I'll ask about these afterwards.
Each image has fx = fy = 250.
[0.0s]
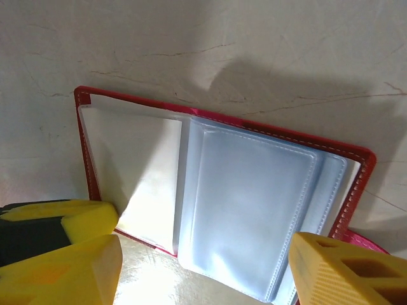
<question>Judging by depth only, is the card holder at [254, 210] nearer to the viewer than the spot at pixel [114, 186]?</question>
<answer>Yes.</answer>
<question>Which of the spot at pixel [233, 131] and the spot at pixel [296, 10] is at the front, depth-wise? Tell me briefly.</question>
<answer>The nearer one is the spot at pixel [296, 10].</answer>
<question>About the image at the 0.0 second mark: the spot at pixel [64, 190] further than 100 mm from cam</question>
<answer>Yes.</answer>
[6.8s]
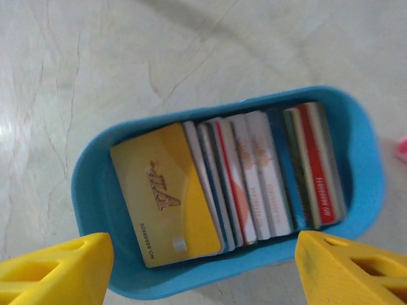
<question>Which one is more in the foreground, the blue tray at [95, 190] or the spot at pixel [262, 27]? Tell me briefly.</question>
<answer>The blue tray at [95, 190] is closer.</answer>
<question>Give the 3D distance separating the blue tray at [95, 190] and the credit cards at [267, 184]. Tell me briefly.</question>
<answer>Straight line: 114 mm.</answer>
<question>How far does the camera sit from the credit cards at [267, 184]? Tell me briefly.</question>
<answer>Looks like 169 mm.</answer>
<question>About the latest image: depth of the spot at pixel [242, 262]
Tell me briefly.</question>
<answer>It's roughly 156 mm from the lens.</answer>
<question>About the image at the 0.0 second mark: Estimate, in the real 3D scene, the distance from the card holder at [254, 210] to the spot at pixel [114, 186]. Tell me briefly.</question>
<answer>Somewhere around 96 mm.</answer>
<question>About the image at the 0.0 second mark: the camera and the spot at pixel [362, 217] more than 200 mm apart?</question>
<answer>No.</answer>
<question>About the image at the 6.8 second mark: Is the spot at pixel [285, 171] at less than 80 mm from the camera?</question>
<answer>No.</answer>
